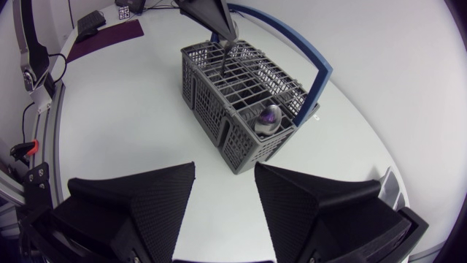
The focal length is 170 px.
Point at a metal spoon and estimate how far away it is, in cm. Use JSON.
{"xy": [268, 120], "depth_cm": 17.9}
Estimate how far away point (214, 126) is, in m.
0.268
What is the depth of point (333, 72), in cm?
54.7
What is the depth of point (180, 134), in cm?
30.3
